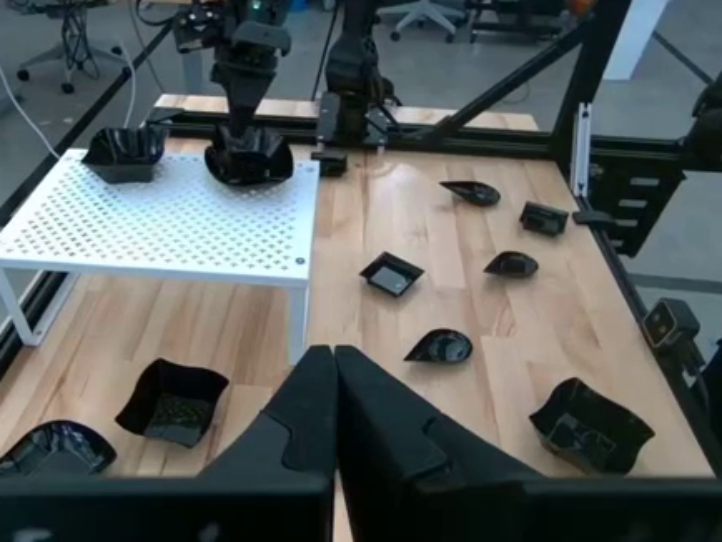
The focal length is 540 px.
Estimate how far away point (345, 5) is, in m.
0.820
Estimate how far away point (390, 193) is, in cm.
86.4
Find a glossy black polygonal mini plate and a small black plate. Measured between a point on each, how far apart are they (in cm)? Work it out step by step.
Glossy black polygonal mini plate: at (170, 408), depth ~ 53.1 cm
Small black plate: at (391, 275), depth ~ 70.0 cm
Offset across the image ~ 28.4 cm
Depth offset = 70.0 - 53.1 = 16.9 cm
Straight-line distance = sqrt(offset across the image**2 + depth offset**2) = sqrt(28.4**2 + 16.9**2) = 33.0 cm
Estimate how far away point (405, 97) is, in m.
3.013
